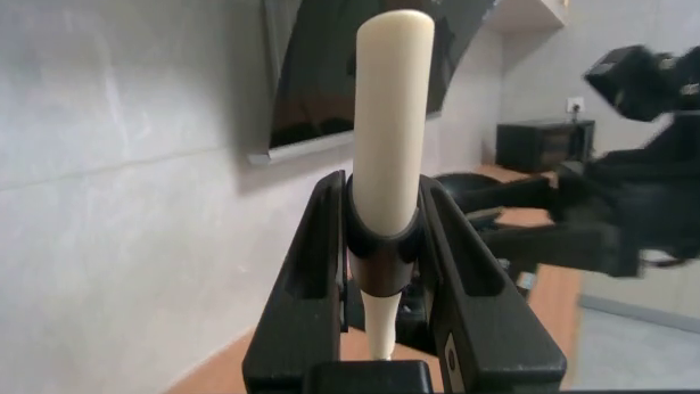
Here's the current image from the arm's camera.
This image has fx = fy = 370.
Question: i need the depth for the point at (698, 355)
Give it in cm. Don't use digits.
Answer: One hundred fifty-eight centimetres.

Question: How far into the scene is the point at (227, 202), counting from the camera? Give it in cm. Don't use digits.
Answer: Seventy-seven centimetres.

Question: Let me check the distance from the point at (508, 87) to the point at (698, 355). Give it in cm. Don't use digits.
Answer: One hundred forty-seven centimetres.

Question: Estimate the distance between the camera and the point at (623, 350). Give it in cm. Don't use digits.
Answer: One hundred fifty-seven centimetres.

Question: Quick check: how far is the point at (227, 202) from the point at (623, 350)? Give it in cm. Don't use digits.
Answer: One hundred seventy-seven centimetres.

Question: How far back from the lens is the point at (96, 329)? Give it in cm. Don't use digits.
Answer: Fifty-eight centimetres.

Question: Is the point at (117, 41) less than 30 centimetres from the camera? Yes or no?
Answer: No.

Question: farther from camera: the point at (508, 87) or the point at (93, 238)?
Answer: The point at (508, 87).

